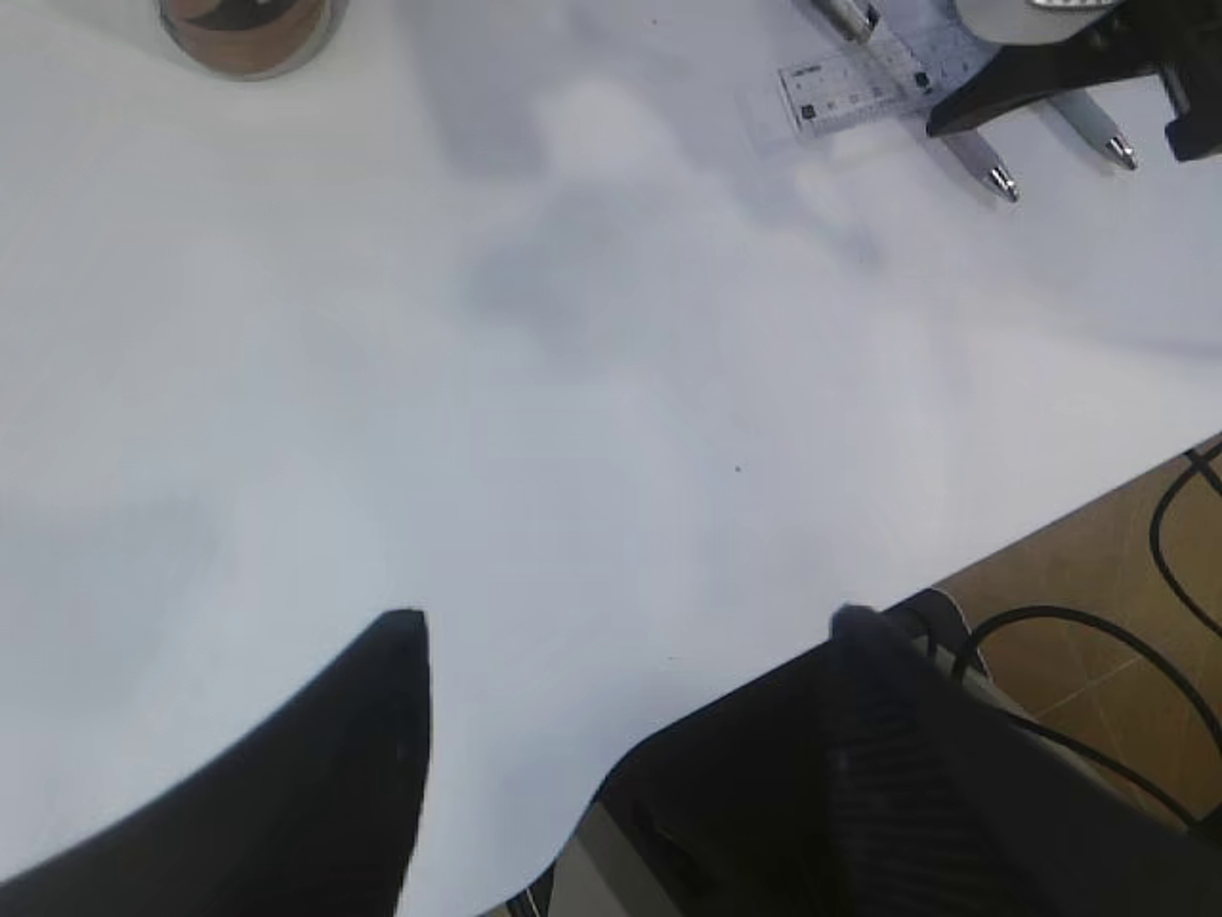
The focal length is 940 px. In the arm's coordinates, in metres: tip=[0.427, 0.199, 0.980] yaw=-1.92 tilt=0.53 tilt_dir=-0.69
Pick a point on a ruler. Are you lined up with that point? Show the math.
Ruler: at (898, 75)
Where the gripper would land: (503, 593)
Offset right in the picture ~ 0.148 m
Offset up in the picture ~ 0.200 m
Picture right, in the arm's axes = (cos(yaw), sin(yaw)) = (cos(-1.92), sin(-1.92)) = (-0.342, -0.940)
Picture up, in the arm's axes = (-sin(yaw), cos(yaw)) = (0.940, -0.342)
Move = offset right * picture right + offset up * picture up = 0.148 * (-0.342, -0.940) + 0.200 * (0.940, -0.342) = (0.137, -0.208) m
Goal = tip + move = (0.427, 0.199) + (0.137, -0.208) = (0.564, -0.009) m
Distance to move = sqrt(0.137**2 + (-0.208)**2) = 0.249 m
Lined up (within 0.02 m)? 0.249 >= 0.02, so no
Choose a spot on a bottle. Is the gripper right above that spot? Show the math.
Bottle: at (249, 39)
Where the gripper would land: (503, 593)
Offset right in the picture ~ -0.085 m
Offset up in the picture ~ 0.173 m
Picture right, in the arm's axes = (cos(yaw), sin(yaw)) = (cos(-1.92), sin(-1.92)) = (-0.342, -0.940)
Picture up, in the arm's axes = (-sin(yaw), cos(yaw)) = (0.940, -0.342)
Move = offset right * picture right + offset up * picture up = -0.085 * (-0.342, -0.940) + 0.173 * (0.940, -0.342) = (0.192, 0.021) m
Goal = tip + move = (0.427, 0.199) + (0.192, 0.021) = (0.619, 0.220) m
Distance to move = sqrt(0.192**2 + 0.021**2) = 0.193 m
Lined up (within 0.02 m)? 0.193 >= 0.02, so no
